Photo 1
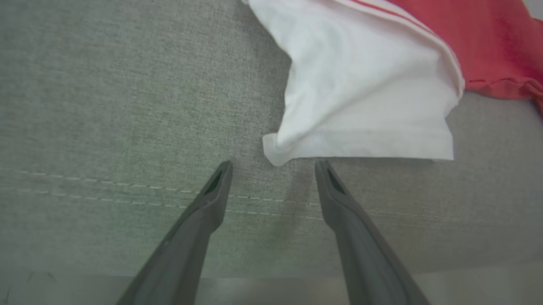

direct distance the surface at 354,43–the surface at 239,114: 7.3 centimetres
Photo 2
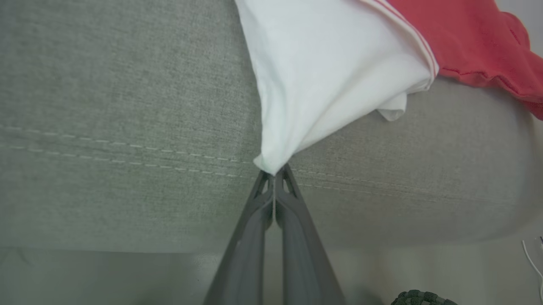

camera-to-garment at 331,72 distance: 11.0 centimetres
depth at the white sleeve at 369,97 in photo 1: 11.8 centimetres
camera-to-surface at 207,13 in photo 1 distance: 10.7 centimetres
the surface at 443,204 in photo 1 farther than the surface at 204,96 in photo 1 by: 4.3 centimetres
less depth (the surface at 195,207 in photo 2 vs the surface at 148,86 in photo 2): the surface at 148,86 in photo 2
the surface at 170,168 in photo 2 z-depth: 10.5 centimetres
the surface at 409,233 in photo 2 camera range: 17.4 centimetres
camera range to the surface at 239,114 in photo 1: 10.5 centimetres
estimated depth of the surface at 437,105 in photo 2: 16.6 centimetres
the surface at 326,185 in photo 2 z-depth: 13.3 centimetres
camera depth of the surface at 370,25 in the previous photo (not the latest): 11.2 centimetres
